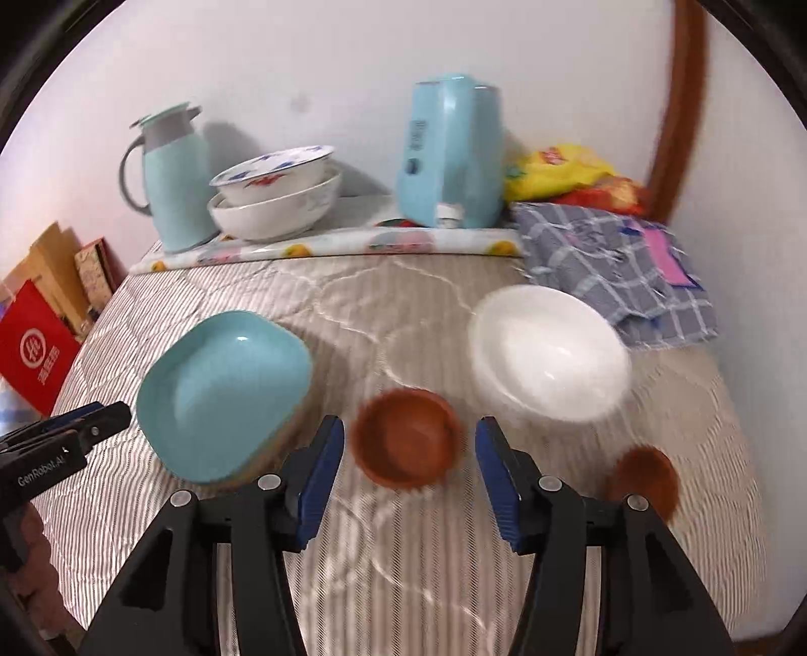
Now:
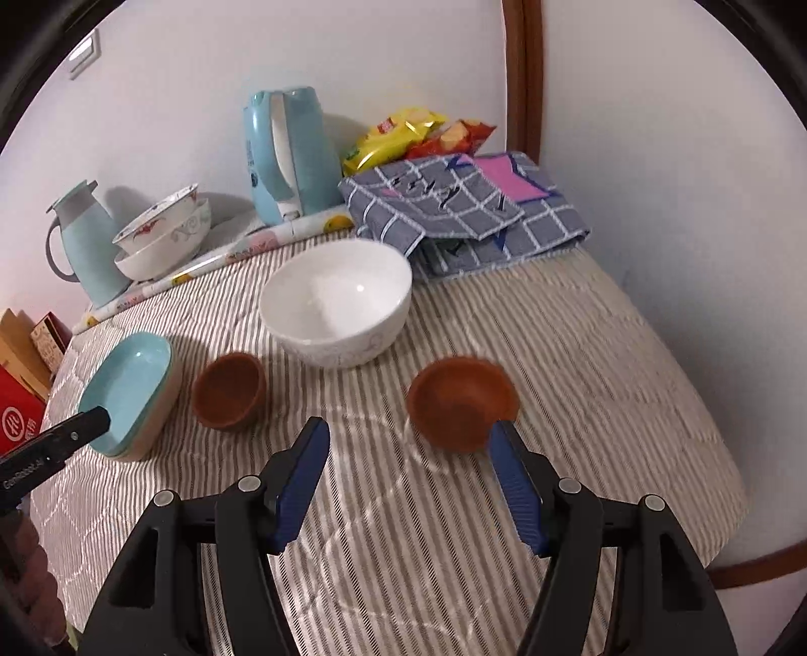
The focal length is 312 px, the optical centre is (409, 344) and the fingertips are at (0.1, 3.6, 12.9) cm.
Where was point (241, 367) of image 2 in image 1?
[427, 412]
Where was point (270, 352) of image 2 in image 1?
[441, 389]
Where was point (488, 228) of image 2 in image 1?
[649, 307]
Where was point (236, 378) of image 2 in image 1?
[419, 425]
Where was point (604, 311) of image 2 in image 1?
[717, 415]
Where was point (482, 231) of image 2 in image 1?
[645, 309]
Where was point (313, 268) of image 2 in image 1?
[516, 309]
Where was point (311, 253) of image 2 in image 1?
[512, 290]
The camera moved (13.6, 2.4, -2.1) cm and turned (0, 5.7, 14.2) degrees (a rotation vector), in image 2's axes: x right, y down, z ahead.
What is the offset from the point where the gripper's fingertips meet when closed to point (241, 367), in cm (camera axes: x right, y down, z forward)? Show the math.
In image 1: (427, 412)
Lens distortion: too large to triangulate
Depth by eye ~ 23.1 cm
Right of the camera ~ -13.9 cm
Down from the camera ~ 1.9 cm
From the fingertips = (right, down, depth) - fingertips = (-13.9, 1.9, 23.1) - (0.1, 3.6, 12.9) = (-14.0, -1.7, 10.2) cm
Would the fingertips close on that exact spot? no
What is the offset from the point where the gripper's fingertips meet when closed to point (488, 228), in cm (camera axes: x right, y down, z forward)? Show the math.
In image 1: (649, 307)
Lens distortion: too large to triangulate
Depth by eye ~ 31.4 cm
Right of the camera ~ 8.6 cm
Down from the camera ~ -12.5 cm
From the fingertips = (right, down, depth) - fingertips = (8.6, -12.5, 31.4) - (0.1, 3.6, 12.9) = (8.5, -16.1, 18.5) cm
Would the fingertips close on that exact spot? no
